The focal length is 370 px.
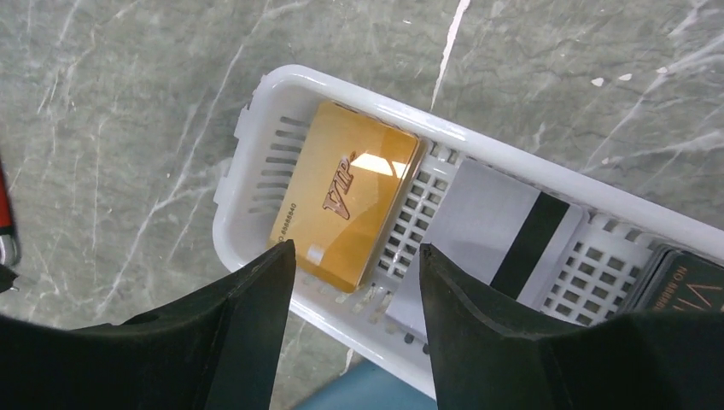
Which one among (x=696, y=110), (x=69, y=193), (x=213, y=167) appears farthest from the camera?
(x=69, y=193)

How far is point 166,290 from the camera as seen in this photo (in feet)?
0.842

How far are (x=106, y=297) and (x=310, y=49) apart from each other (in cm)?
23.8

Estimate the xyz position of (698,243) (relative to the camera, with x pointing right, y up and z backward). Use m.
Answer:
(0.117, -0.014, -0.130)

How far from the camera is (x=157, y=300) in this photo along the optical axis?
0.855 feet

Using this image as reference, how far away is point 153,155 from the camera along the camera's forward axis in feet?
0.820

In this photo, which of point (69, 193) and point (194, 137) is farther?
point (69, 193)

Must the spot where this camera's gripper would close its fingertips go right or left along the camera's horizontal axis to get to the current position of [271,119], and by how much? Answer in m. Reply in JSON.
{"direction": "left", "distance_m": 0.041}

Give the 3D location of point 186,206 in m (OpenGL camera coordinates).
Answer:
(-0.121, -0.002, -0.244)

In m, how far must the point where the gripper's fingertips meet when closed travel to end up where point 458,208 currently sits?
0.053

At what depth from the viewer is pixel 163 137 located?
0.246m

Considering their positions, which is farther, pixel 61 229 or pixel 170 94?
pixel 61 229

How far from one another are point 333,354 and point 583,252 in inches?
5.76

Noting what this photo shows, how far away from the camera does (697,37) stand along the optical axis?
0.152 m

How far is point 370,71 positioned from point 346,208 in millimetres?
74

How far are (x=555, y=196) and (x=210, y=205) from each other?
19.9cm

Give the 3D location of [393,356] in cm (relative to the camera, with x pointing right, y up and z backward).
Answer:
(1.1, -6.7, -16.2)

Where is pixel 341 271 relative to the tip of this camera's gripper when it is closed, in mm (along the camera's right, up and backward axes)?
(-8, -16, -43)

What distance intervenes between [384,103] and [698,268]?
13.9cm

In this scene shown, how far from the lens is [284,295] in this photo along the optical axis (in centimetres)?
12.9

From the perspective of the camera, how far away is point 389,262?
0.202m

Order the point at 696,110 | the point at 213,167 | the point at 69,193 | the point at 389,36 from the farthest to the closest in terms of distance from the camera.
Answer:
the point at 69,193
the point at 213,167
the point at 389,36
the point at 696,110

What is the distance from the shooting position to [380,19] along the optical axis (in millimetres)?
193

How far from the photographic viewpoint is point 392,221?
190 mm

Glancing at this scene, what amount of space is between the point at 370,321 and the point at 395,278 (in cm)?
3.4

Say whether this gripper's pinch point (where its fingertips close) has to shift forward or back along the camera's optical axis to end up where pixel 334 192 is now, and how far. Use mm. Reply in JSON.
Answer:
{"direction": "forward", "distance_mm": 42}

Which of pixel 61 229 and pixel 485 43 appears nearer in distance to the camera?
pixel 485 43
